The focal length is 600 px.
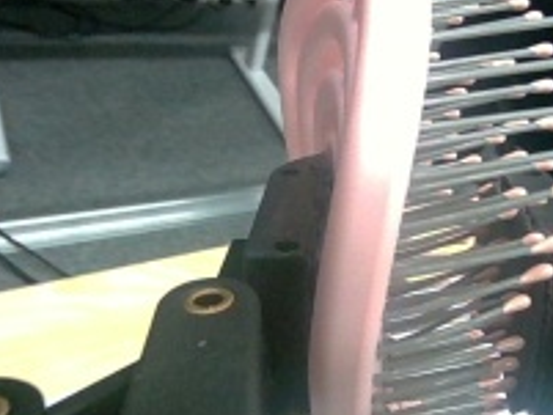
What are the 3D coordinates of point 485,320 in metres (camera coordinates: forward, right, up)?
(0.078, 0.028, -0.015)

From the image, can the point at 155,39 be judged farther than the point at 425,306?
Yes

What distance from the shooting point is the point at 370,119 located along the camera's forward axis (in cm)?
6.5

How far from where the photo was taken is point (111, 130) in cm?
154.5

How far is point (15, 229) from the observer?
49.49 inches

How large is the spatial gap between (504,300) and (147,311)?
366 millimetres

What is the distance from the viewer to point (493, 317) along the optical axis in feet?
0.255

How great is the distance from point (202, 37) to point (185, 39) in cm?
6.8

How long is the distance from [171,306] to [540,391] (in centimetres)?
5.2

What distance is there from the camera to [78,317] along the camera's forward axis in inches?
16.01

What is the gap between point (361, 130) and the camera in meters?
0.066

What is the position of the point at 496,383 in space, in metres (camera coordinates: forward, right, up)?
(0.081, 0.031, -0.025)

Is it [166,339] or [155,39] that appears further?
[155,39]

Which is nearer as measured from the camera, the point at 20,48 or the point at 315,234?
the point at 315,234

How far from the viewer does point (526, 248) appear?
7.6 cm

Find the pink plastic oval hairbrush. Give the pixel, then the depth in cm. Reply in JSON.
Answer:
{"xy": [383, 199], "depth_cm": 6.6}

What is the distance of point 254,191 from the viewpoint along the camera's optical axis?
1.483 metres

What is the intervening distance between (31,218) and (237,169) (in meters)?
0.484
